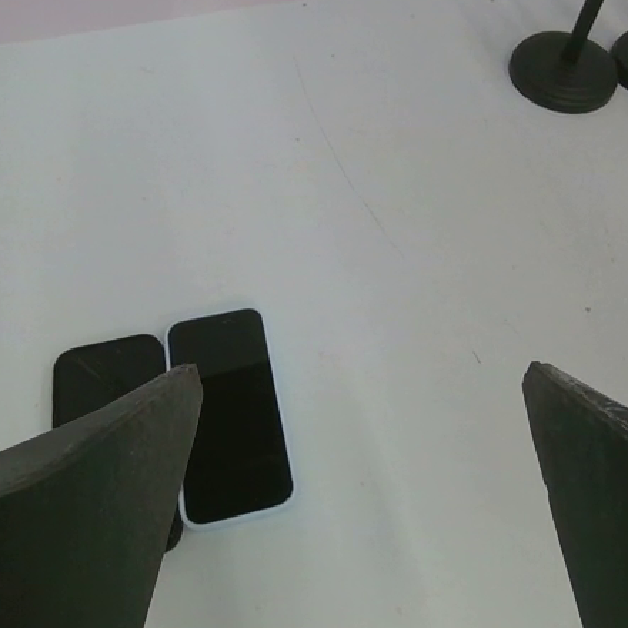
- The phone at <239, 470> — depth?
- Approximately 36.5 centimetres.
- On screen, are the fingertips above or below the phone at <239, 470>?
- In the frame, the fingertips are above the phone at <239, 470>.
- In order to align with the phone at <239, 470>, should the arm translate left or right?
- I'm going with left.
